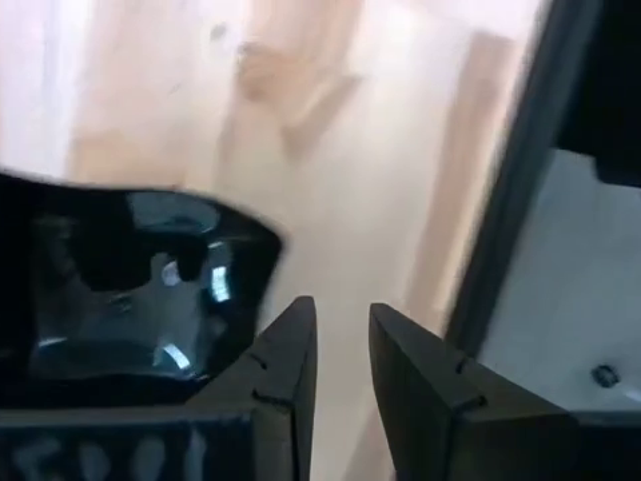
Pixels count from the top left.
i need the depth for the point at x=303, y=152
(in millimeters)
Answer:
The depth is 186 millimetres.
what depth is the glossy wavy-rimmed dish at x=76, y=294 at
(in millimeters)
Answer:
Around 163 millimetres.
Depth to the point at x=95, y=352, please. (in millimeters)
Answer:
It's 169 millimetres away.
